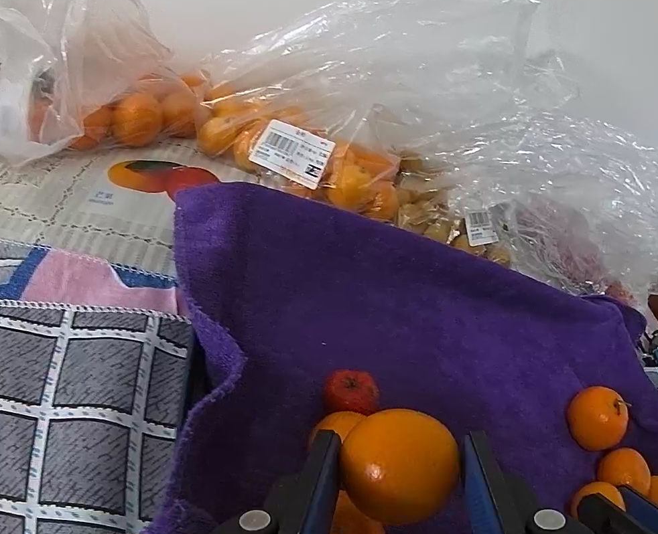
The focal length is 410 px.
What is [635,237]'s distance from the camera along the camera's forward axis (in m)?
0.28

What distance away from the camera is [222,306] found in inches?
6.24

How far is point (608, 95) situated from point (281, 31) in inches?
13.56

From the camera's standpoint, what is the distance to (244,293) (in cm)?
19.2

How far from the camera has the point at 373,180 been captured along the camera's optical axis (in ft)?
0.97

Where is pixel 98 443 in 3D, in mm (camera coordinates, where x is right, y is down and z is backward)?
(-87, 58, -123)

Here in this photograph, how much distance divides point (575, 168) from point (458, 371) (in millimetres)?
197

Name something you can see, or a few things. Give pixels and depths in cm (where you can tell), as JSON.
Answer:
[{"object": "purple towel", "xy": [408, 328], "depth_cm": 23.2}, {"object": "red fruit", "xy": [350, 391], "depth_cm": 16.2}, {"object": "round orange", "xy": [399, 465], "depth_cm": 9.3}, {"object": "grey checked cloth", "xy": [5, 407]}]

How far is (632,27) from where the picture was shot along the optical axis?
0.969ft

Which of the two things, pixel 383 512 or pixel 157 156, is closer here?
pixel 383 512

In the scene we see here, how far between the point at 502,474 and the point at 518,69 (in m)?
0.36

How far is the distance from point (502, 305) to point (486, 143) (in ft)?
0.45

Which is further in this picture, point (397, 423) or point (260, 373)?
point (260, 373)

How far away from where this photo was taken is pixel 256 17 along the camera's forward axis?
305mm

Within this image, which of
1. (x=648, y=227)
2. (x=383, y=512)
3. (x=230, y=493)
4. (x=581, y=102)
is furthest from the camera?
(x=581, y=102)

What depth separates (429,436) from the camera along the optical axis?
9.9 cm

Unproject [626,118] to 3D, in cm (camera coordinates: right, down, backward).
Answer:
(33.1, -19.3, -36.8)

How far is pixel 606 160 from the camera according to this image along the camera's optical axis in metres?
0.26
